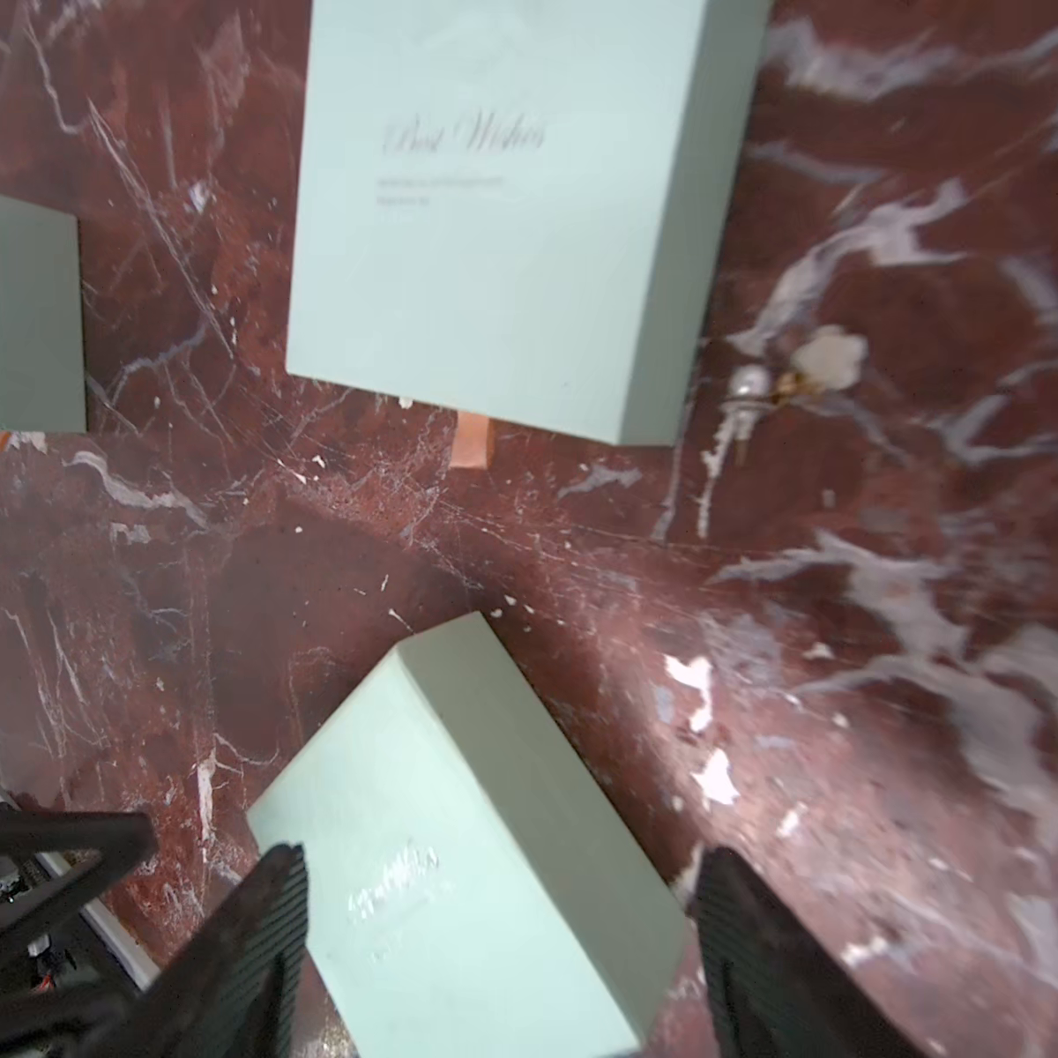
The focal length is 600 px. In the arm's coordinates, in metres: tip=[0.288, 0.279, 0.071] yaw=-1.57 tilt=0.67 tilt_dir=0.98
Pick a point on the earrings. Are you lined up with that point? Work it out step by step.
Earrings: at (800, 367)
Going straight down, the gripper lands at: (643, 724)
Error right in the image ~ 0.031 m
Error up in the image ~ 0.079 m
Image right, in the arm's axes = (cos(yaw), sin(yaw)) = (cos(-1.57), sin(-1.57)) = (0.001, -1.000)
Image up, in the arm's axes = (-sin(yaw), cos(yaw)) = (1.000, 0.001)
Move = error right * image right + error up * image up = 0.031 * (0.001, -1.000) + 0.079 * (1.000, 0.001) = (0.079, -0.031) m
Goal = tip + move = (0.288, 0.279) + (0.079, -0.031) = (0.367, 0.248) m
Distance to move = sqrt(0.079**2 + (-0.031)**2) = 0.085 m
Lined up (within 0.02 m)? 0.085 >= 0.02, so no
